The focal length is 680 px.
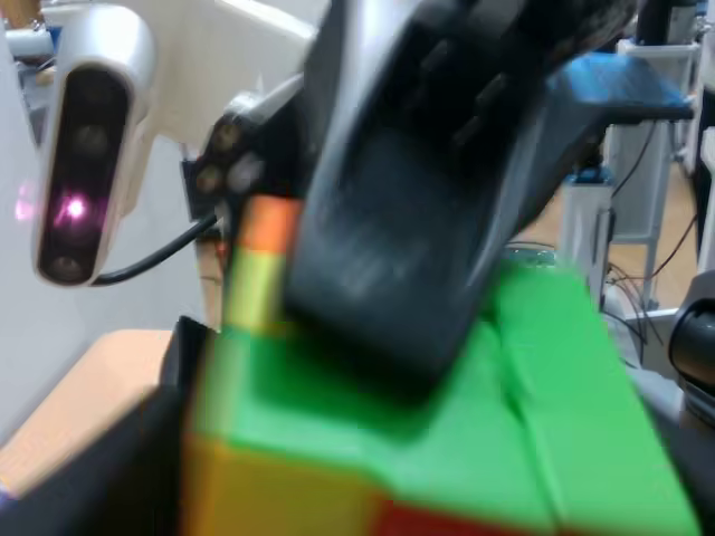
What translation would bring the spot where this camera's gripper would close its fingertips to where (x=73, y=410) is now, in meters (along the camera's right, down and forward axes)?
(-0.274, 0.105, 0.528)

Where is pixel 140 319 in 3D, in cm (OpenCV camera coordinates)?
(-29.2, 6.7, 90.7)

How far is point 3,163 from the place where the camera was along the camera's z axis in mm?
637

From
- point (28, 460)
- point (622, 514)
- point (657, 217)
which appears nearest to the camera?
point (622, 514)

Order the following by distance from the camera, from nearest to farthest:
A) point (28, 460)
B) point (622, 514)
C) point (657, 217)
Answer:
1. point (622, 514)
2. point (28, 460)
3. point (657, 217)

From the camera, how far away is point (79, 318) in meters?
0.750

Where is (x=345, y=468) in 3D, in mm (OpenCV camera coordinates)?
(-2, 21, 72)

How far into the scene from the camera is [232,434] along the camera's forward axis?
0.238 feet

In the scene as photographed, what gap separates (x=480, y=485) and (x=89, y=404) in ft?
2.125

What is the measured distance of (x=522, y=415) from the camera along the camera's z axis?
79mm

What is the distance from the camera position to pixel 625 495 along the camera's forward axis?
0.071 metres

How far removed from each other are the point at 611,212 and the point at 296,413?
3.078 feet

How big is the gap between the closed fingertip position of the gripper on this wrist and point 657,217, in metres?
1.163

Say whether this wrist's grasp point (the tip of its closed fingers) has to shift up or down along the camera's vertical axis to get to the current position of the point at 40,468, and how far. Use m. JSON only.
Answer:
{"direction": "down", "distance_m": 0.141}

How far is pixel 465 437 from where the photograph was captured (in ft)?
0.254

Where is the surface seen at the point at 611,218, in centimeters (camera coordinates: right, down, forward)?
(34.6, -7.0, 94.6)

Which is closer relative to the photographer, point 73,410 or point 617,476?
point 617,476

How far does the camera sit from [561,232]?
37.57 inches

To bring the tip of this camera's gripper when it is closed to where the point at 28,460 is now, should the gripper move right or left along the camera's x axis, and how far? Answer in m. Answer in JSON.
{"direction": "left", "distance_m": 0.291}

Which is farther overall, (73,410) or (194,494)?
(73,410)

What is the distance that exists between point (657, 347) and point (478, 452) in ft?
3.839

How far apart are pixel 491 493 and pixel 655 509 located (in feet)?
0.054

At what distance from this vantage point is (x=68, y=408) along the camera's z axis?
2.139 feet

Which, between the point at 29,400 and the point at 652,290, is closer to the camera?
the point at 29,400

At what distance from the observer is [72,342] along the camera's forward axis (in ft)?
2.410

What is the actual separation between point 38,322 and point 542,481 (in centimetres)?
69.4

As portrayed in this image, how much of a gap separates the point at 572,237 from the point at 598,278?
0.081 meters
